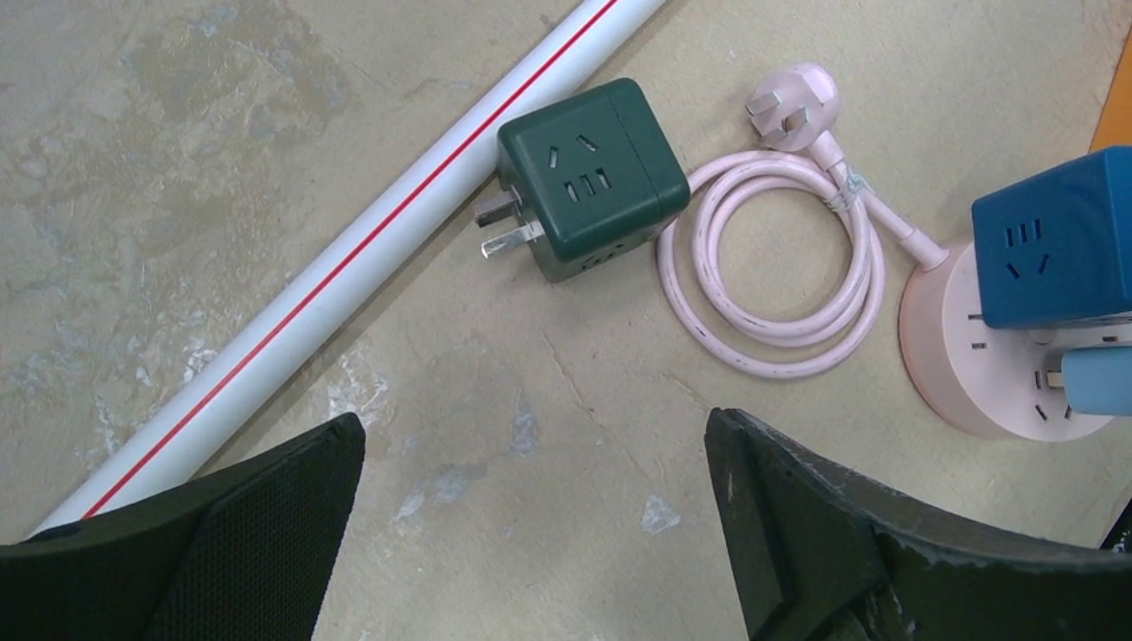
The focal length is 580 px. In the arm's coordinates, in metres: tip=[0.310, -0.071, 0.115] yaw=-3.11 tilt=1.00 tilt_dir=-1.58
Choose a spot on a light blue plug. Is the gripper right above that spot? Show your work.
Light blue plug: at (1095, 366)
Going straight down, the gripper lands at: (537, 417)
Offset right in the image ≈ 0.214 m
Offset up in the image ≈ 0.019 m
Image right, in the arm's axes = (cos(yaw), sin(yaw)) = (cos(-3.11), sin(-3.11)) = (-1.000, -0.032)
Image up, in the arm's axes = (-sin(yaw), cos(yaw)) = (0.032, -1.000)
Move = offset right × image right + offset up × image up = 0.214 × (-1.000, -0.032) + 0.019 × (0.032, -1.000) = (-0.213, -0.026) m
Goal = tip + move = (0.310, -0.071) + (-0.213, -0.026) = (0.097, -0.097) m
Length of the move = √((-0.213)² + (-0.026)²) = 0.215 m
Lined up (within 0.02 m)? 0.215 ≥ 0.02, so no
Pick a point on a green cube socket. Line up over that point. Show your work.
Green cube socket: at (592, 174)
Going straight down, the gripper lands at: (537, 417)
Offset right in the image ≈ 0.017 m
Offset up in the image ≈ 0.087 m
Image right, in the arm's axes = (cos(yaw), sin(yaw)) = (cos(-3.11), sin(-3.11)) = (-1.000, -0.032)
Image up, in the arm's axes = (-sin(yaw), cos(yaw)) = (0.032, -1.000)
Move = offset right × image right + offset up × image up = 0.017 × (-1.000, -0.032) + 0.087 × (0.032, -1.000) = (-0.014, -0.088) m
Goal = tip + move = (0.310, -0.071) + (-0.014, -0.088) = (0.296, -0.159) m
Length of the move = √((-0.014)² + (-0.088)²) = 0.089 m
Lined up before moving (within 0.02 m)? 0.089 ≥ 0.02, so no
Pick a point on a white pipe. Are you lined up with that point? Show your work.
White pipe: at (159, 460)
Going straight down, the gripper lands at: (537, 417)
Offset right in the image ≈ -0.138 m
Offset up in the image ≈ -0.017 m
Image right, in the arm's axes = (cos(yaw), sin(yaw)) = (cos(-3.11), sin(-3.11)) = (-1.000, -0.032)
Image up, in the arm's axes = (-sin(yaw), cos(yaw)) = (0.032, -1.000)
Move = offset right × image right + offset up × image up = -0.138 × (-1.000, -0.032) + (-0.017) × (0.032, -1.000) = (0.137, 0.021) m
Goal = tip + move = (0.310, -0.071) + (0.137, 0.021) = (0.447, -0.050) m
Length of the move = √(0.137² + 0.021²) = 0.139 m
Lined up (within 0.02 m)? 0.139 ≥ 0.02, so no
